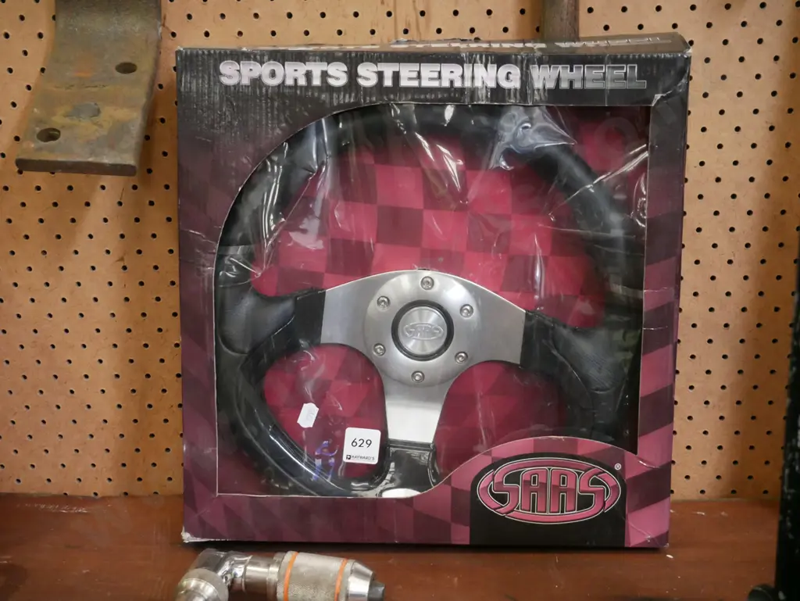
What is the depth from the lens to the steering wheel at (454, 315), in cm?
73.3
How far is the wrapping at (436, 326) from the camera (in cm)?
73.3
